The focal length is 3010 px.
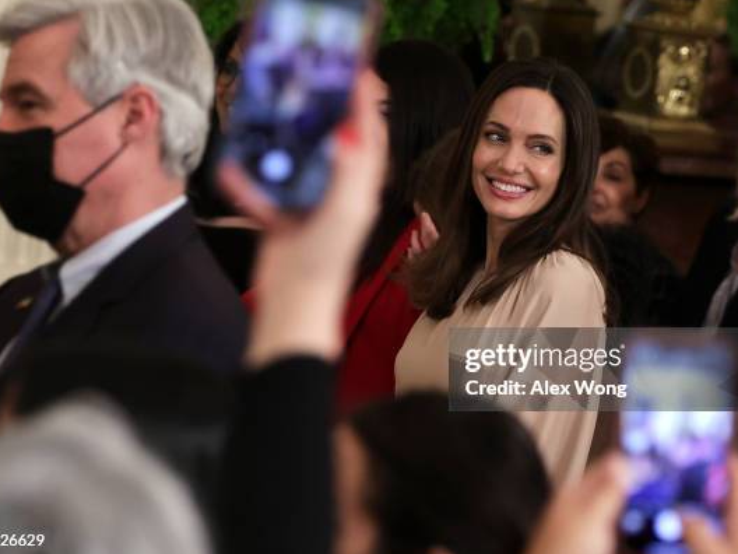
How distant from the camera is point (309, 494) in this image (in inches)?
87.6

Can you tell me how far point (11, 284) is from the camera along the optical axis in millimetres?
4603

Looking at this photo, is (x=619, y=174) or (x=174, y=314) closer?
(x=174, y=314)

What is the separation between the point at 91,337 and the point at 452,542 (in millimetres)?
1279

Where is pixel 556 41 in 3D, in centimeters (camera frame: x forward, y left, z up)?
(1335, -83, 104)

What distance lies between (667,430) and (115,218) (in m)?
1.47

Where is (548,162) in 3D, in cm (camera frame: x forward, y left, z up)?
(610, -36, 23)

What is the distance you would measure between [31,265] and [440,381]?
2.87 m

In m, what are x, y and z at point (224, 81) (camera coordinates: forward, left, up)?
(7.56, 0.36, 0.49)

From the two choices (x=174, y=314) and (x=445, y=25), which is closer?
(x=174, y=314)

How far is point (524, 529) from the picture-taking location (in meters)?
2.58

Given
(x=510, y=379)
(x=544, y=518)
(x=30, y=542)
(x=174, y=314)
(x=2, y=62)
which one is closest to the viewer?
(x=30, y=542)

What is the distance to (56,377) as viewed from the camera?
2347mm

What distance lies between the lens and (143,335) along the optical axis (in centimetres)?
368

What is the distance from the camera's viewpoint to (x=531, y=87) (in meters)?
6.20

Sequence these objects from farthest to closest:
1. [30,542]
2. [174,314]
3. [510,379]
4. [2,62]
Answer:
1. [2,62]
2. [510,379]
3. [174,314]
4. [30,542]

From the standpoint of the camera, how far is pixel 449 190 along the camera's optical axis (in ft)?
21.3

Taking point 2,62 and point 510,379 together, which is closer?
point 510,379

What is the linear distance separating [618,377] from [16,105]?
172cm

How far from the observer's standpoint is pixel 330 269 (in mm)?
2271

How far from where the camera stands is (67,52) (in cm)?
404

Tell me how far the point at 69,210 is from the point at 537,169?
2200mm

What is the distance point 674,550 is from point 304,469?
54 centimetres
